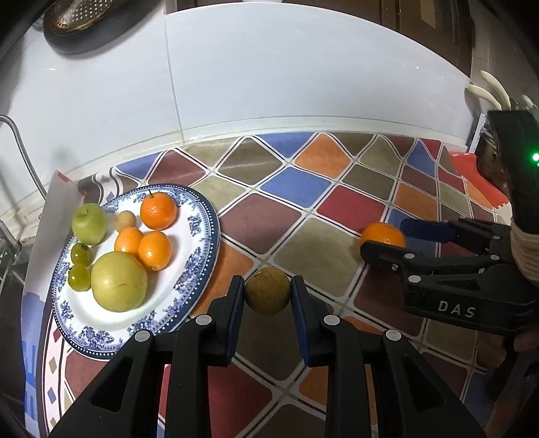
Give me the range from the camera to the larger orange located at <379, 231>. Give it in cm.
About 15.2 centimetres from the camera.
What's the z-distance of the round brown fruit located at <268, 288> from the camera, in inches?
Close to 4.3 inches.
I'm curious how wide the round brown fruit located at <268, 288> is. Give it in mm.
My estimate is 28 millimetres.
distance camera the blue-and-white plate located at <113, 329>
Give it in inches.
Roughly 4.7 inches.
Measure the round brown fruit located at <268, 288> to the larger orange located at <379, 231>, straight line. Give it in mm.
Straight line: 105 millimetres.
